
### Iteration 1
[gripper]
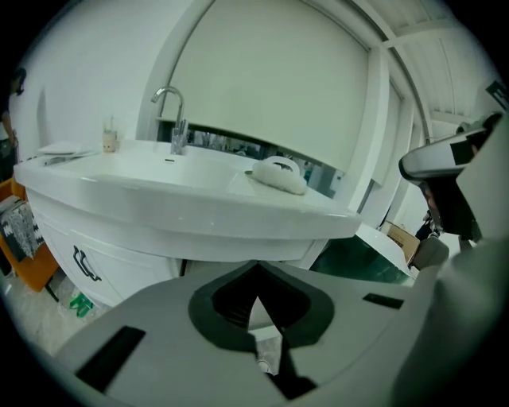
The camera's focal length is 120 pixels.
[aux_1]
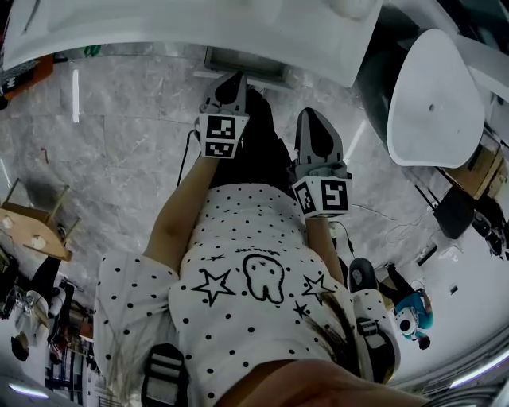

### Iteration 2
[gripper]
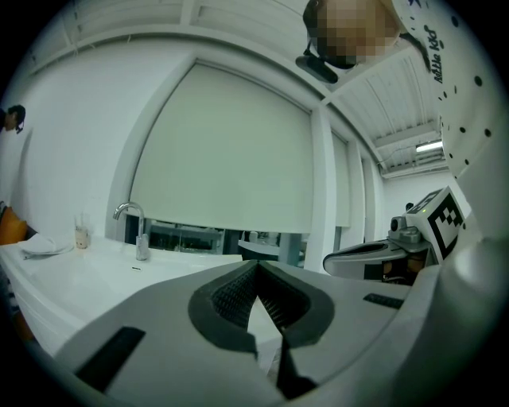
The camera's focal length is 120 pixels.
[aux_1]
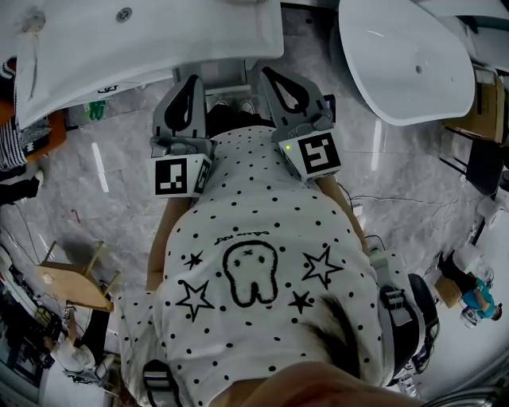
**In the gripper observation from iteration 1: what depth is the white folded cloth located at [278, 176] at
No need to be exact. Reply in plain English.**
The camera is 33 centimetres from the white folded cloth located at [278, 176].

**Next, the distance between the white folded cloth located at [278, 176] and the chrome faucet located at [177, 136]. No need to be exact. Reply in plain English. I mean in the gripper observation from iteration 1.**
roughly 41 centimetres

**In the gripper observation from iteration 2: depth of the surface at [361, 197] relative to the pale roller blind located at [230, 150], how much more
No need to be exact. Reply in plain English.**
It's 62 centimetres farther away.

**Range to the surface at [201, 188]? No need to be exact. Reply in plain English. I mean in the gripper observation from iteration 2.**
I'd say 74 centimetres.

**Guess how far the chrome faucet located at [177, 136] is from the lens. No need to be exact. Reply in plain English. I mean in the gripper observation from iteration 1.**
Estimated at 39 centimetres.

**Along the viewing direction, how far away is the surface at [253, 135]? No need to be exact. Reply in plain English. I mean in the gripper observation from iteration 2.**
Roughly 93 centimetres from the viewpoint.

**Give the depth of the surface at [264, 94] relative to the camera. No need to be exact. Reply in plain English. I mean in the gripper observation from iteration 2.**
I'd say 102 centimetres.

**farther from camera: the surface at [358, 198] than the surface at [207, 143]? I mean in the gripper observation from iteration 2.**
yes

